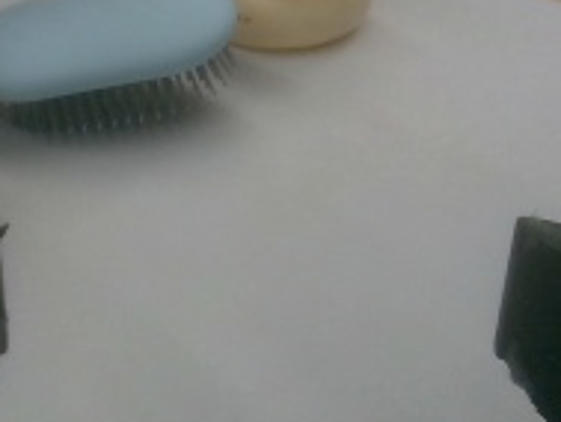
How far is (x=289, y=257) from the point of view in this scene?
0.229 m

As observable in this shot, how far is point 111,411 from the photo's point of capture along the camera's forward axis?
177 mm

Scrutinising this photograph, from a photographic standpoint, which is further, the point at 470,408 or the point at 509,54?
the point at 509,54

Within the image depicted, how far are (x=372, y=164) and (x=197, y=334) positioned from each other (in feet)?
0.371

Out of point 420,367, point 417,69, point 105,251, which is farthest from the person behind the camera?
point 417,69

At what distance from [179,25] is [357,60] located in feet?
0.390

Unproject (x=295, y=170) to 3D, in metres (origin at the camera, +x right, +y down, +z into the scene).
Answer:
(0.005, -0.016, 0.267)

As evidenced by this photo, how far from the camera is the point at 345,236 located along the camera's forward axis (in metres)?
0.239

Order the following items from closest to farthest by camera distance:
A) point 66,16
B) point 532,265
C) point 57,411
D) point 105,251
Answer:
point 532,265 → point 57,411 → point 105,251 → point 66,16

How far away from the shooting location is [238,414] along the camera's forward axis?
0.590 ft

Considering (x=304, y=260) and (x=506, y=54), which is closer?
(x=304, y=260)

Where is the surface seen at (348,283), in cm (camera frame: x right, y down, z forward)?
(2.2, 2.4, 22.2)

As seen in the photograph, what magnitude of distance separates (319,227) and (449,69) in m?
0.144

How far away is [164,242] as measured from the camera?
23.0 centimetres

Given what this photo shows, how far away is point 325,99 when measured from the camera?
312mm

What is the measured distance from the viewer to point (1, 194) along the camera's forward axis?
0.796 ft

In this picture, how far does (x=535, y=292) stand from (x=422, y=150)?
0.195m

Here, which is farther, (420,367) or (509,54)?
(509,54)

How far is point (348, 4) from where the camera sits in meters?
0.341

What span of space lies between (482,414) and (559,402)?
0.102m

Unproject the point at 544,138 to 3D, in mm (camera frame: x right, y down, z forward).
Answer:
(113, -32, 298)

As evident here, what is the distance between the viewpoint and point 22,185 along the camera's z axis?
0.248m

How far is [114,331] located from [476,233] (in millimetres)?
135
